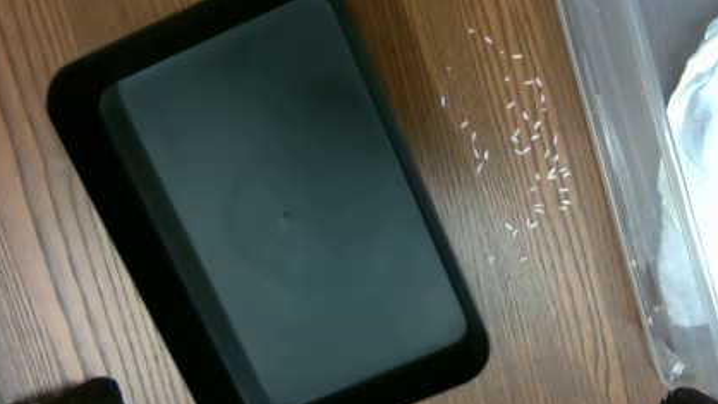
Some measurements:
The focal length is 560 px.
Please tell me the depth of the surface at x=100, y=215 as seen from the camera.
It's about 35.6 centimeters away.
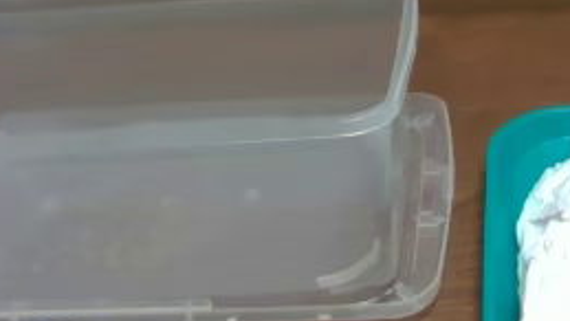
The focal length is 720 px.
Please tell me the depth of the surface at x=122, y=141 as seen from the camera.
It's about 30.0 centimeters away.
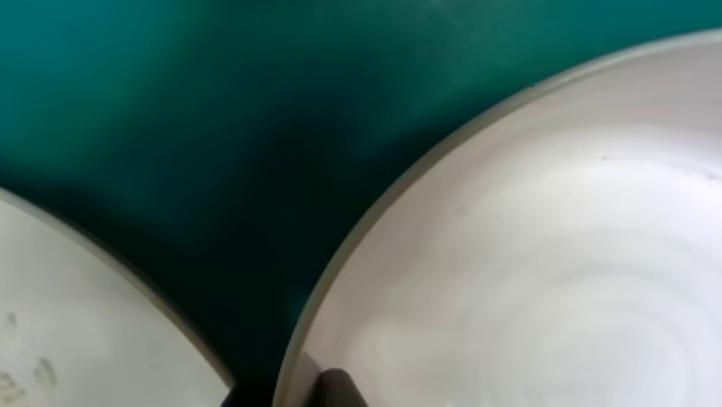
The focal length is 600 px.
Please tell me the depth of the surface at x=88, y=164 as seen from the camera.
It's about 11.1 centimeters away.
